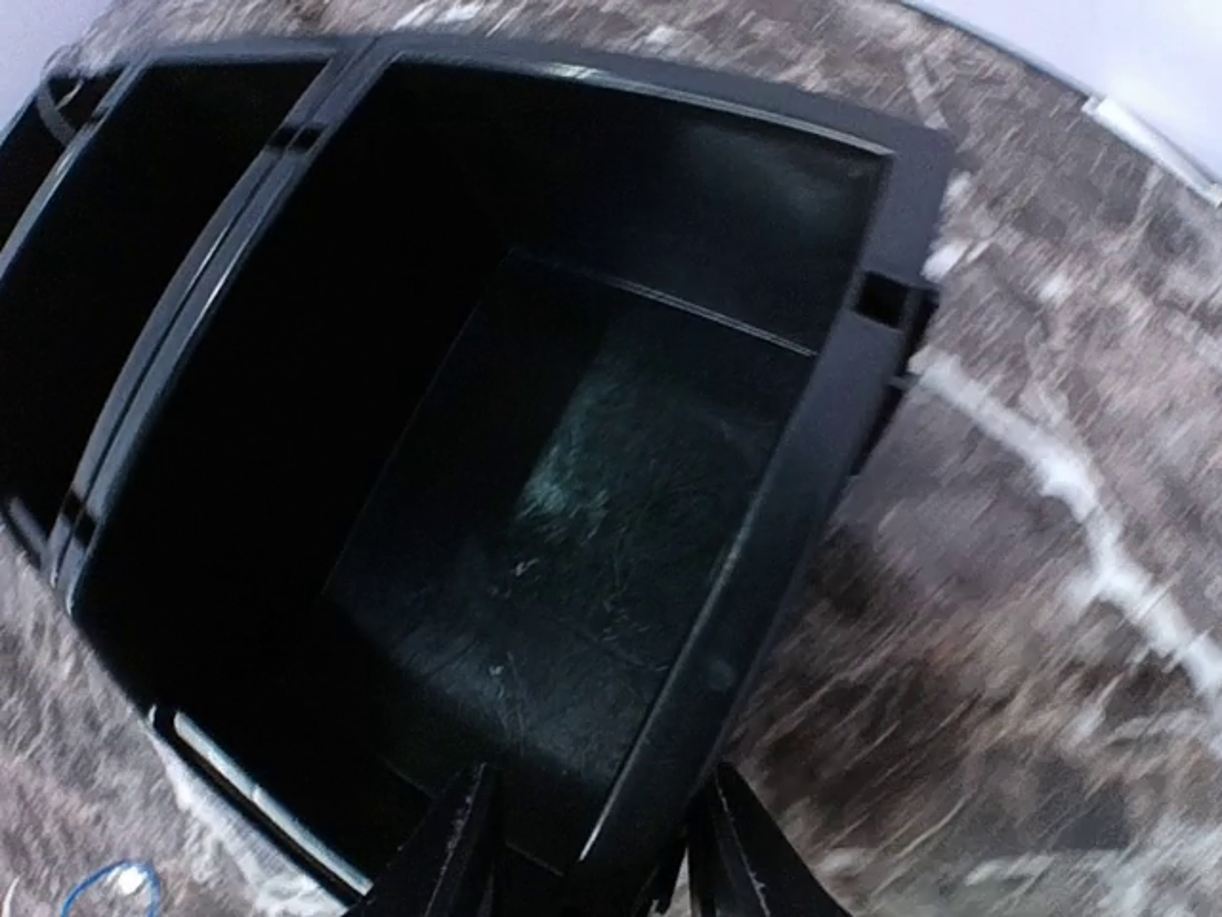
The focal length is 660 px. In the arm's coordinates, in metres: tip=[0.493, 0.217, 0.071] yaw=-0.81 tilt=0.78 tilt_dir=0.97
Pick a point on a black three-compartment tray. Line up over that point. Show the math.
Black three-compartment tray: pixel (451, 377)
Where the gripper would land: (636, 755)
Gap right in the image ≈ -0.048 m
Gap up in the image ≈ 0.094 m
Image right, in the arm's axes = (cos(yaw), sin(yaw)) = (cos(-0.81), sin(-0.81)) = (0.689, -0.724)
Image up, in the arm's axes = (-sin(yaw), cos(yaw)) = (0.724, 0.689)
Move = gap right × image right + gap up × image up = -0.048 × (0.689, -0.724) + 0.094 × (0.724, 0.689) = (0.035, 0.100) m
New position = tip + move = (0.493, 0.217) + (0.035, 0.100) = (0.528, 0.317) m
Distance to move = √(0.035² + 0.100²) = 0.106 m
Lined up before moving (within 0.02 m)? 0.106 ≥ 0.02, so no
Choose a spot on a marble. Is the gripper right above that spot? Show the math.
Marble: pixel (982, 725)
Where the gripper would land: (636, 755)
Gap right in the image ≈ 0.082 m
Gap up in the image ≈ 0.001 m
Image right, in the arm's axes = (cos(yaw), sin(yaw)) = (cos(-0.81), sin(-0.81)) = (0.689, -0.724)
Image up, in the arm's axes = (-sin(yaw), cos(yaw)) = (0.724, 0.689)
Move = gap right × image right + gap up × image up = 0.082 × (0.689, -0.724) + 0.001 × (0.724, 0.689) = (0.057, -0.059) m
New position = tip + move = (0.493, 0.217) + (0.057, -0.059) = (0.550, 0.158) m
Distance to move = √(0.057² + (-0.059)²) = 0.082 m
Lined up (within 0.02 m)? 0.082 ≥ 0.02, so no
